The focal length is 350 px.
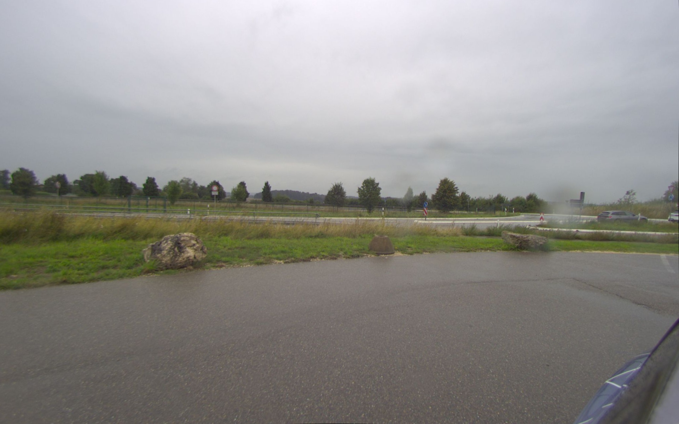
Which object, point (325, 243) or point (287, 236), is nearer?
point (325, 243)

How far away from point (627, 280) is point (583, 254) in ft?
10.4

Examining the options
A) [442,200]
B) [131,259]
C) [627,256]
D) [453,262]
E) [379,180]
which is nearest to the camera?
[131,259]

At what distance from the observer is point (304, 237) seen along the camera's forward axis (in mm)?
10442

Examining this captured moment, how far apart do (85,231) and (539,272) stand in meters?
9.82

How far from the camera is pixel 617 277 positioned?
6797mm

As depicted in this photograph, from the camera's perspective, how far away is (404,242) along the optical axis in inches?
415

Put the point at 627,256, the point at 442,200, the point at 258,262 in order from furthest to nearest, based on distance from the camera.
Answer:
1. the point at 442,200
2. the point at 627,256
3. the point at 258,262

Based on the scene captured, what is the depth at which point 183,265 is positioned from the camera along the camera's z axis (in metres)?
6.50

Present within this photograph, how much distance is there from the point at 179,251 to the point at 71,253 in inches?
80.6

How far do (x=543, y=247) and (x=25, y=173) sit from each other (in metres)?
97.1

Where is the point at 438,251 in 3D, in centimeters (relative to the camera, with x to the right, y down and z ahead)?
(278, 114, 946)

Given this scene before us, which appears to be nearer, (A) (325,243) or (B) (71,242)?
(B) (71,242)

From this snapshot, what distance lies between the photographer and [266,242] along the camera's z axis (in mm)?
8968

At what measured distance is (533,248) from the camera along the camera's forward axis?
33.4ft

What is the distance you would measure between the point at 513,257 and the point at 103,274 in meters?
8.87

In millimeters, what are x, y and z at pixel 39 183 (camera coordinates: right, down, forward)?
(-63841, -5145, 75942)

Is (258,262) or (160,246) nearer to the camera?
(160,246)

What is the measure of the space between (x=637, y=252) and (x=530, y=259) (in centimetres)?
433

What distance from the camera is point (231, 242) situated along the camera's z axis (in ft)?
28.3

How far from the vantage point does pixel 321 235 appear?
10.9 m

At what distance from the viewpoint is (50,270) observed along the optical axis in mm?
5652

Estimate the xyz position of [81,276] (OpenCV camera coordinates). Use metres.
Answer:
(-3.95, 1.03, 5.47)
